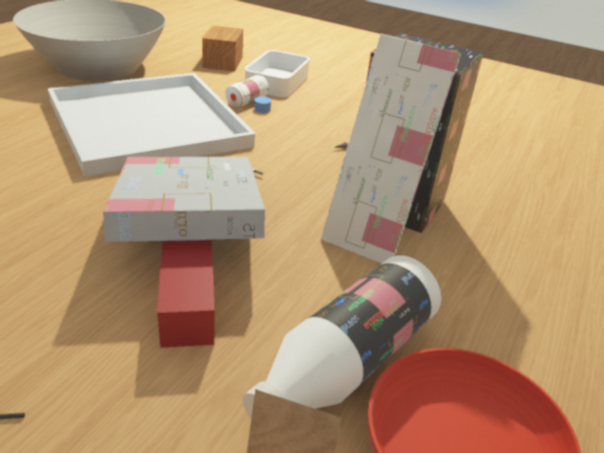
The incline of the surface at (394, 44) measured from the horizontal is 68°.
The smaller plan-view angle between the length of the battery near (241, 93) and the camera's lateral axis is 54°.
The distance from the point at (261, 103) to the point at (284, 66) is 18cm.
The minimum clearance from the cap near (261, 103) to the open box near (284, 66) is 5cm.
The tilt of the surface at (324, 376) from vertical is 37°.
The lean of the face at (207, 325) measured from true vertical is 0°.
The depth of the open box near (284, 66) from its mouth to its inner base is 3cm.
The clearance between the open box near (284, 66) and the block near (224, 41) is 4cm.
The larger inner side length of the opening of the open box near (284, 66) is 11cm.
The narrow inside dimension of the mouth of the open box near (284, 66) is 7cm.
